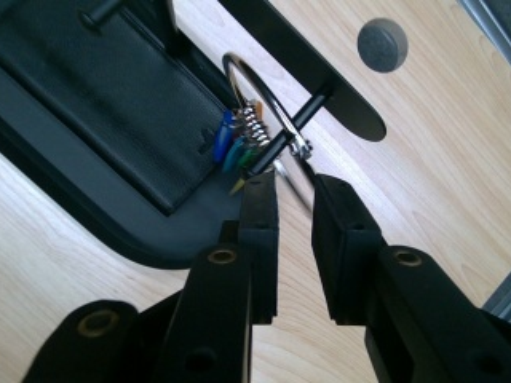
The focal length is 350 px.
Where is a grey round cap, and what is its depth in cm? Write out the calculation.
Position in the image: (382, 42)
Endpoints: (358, 45), (408, 45)
Span in pixels = 408 - 358 = 50 px
Real span ~ 4.8 cm
Depth = focal length * real span / span in pixels = 350 * 4.8 / 50 = 33.6 cm
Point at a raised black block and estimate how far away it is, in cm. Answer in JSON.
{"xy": [90, 82], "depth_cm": 27.7}
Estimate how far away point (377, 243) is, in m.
0.077
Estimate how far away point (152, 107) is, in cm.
28.5
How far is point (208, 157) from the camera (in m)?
0.293
